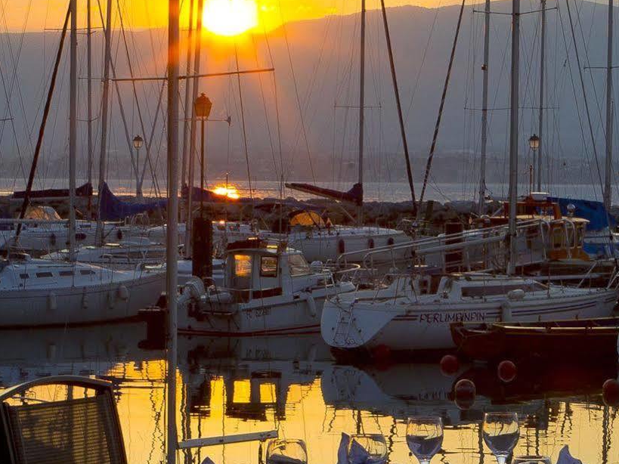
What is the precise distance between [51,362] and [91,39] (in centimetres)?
1029

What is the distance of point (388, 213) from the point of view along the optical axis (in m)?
77.2

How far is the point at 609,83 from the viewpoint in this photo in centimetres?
5066

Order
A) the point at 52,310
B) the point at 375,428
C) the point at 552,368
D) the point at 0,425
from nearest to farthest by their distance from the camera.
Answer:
the point at 0,425 < the point at 375,428 < the point at 552,368 < the point at 52,310

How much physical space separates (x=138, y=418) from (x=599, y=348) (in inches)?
379

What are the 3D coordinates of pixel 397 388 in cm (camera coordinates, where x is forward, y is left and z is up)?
(2805, -150, -266)

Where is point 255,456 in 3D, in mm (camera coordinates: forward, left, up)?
(18775, 608, -2551)

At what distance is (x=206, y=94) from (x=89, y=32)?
2.88 meters

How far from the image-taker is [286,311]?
3412 centimetres

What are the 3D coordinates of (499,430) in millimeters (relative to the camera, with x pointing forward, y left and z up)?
(5534, -637, -664)

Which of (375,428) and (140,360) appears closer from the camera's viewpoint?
(375,428)

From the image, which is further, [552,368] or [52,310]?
[52,310]

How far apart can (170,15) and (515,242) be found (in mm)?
23146

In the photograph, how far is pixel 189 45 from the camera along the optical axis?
27944 mm

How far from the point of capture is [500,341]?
29710mm

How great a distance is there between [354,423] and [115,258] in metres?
18.7

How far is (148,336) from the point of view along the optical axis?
3488 cm

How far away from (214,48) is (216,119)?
24.4 ft

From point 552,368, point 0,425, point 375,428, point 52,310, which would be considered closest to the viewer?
point 0,425

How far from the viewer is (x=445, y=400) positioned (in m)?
26.8

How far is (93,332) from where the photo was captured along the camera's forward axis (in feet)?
118

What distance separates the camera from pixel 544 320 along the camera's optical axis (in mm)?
31378
